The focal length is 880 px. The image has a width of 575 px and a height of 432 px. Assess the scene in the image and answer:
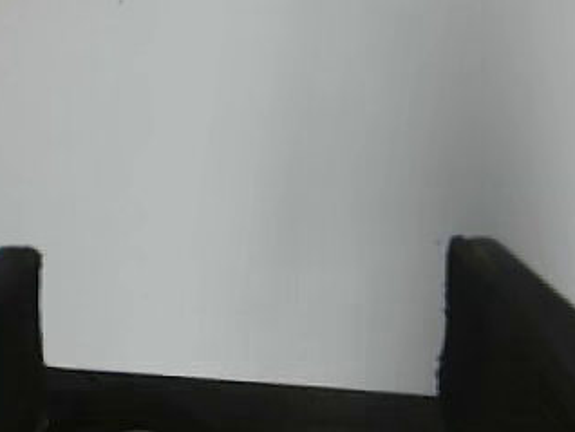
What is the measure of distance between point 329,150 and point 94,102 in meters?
0.108

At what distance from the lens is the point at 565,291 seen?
381mm

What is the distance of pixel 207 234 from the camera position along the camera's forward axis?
15.23 inches

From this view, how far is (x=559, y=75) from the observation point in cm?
39.1

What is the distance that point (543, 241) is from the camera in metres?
0.383

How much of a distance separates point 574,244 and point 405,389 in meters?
0.093

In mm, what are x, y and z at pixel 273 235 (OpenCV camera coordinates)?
(-6, 8, 386)

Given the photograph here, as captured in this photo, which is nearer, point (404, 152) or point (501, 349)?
point (501, 349)

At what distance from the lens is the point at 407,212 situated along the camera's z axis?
0.386 m

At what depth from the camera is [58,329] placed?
0.384 meters

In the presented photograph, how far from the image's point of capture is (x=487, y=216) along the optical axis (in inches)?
15.15

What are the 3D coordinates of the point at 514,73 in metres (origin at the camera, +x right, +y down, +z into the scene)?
(0.100, -0.063, 0.391)

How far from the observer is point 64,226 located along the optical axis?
1.276ft

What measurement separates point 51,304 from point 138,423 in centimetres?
75.9

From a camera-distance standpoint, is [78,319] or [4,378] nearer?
[4,378]

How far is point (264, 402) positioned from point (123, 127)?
765 millimetres

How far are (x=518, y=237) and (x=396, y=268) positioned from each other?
5.3cm

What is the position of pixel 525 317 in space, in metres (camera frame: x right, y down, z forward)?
(0.025, 0.011, 0.098)

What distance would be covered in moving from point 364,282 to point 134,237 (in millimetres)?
101

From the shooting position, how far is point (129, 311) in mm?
384

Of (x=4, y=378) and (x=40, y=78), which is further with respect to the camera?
(x=40, y=78)
